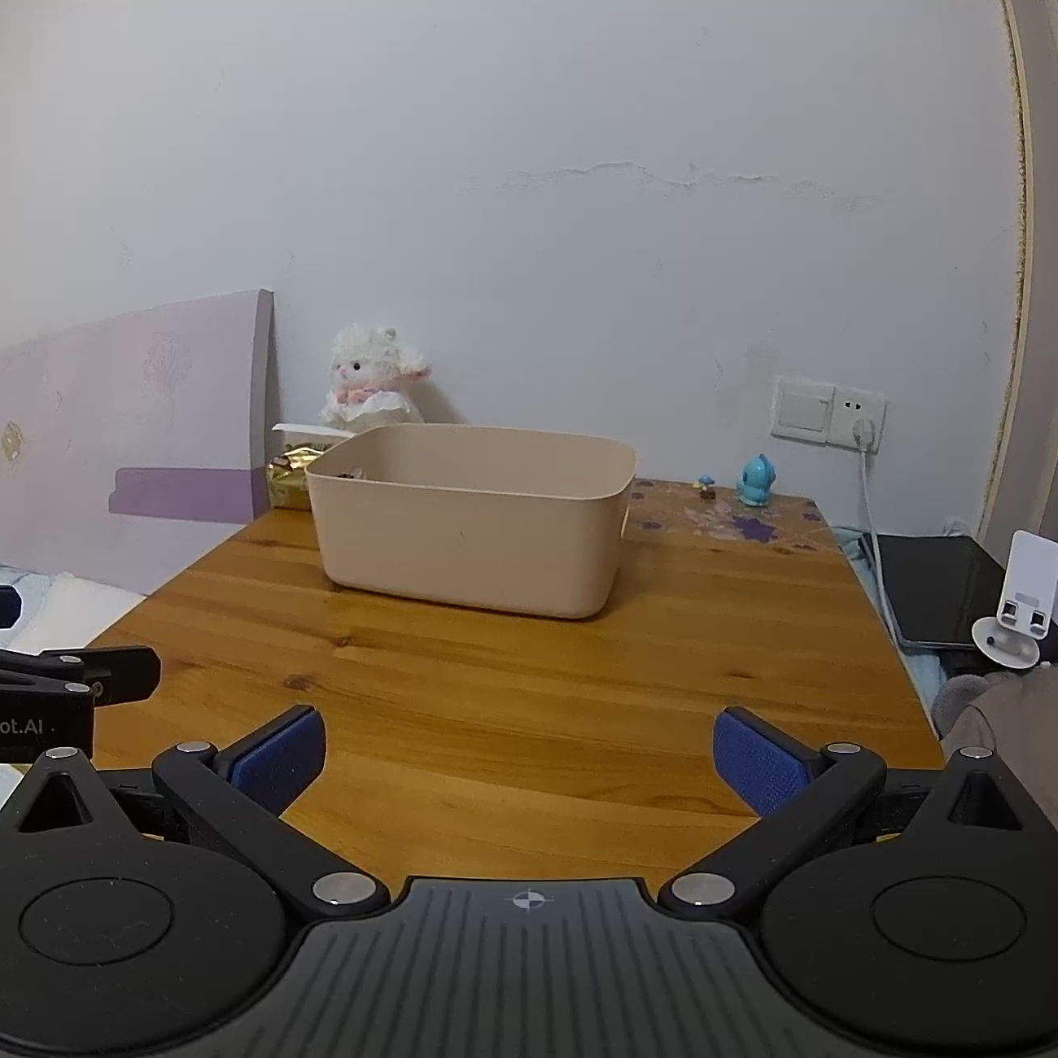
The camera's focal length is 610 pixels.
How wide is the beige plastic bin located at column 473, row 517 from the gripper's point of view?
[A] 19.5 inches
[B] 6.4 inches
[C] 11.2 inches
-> [C] 11.2 inches
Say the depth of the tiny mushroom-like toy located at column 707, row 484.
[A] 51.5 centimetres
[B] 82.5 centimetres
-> [B] 82.5 centimetres
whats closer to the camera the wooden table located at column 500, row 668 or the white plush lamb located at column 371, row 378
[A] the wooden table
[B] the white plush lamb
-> [A] the wooden table
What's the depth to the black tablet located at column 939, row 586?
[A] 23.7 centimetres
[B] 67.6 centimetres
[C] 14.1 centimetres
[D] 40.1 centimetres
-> [B] 67.6 centimetres
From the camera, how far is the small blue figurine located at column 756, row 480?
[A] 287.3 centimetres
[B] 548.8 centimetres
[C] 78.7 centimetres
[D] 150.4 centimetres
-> [C] 78.7 centimetres
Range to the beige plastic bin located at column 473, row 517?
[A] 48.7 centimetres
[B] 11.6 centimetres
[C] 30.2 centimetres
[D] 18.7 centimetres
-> [A] 48.7 centimetres
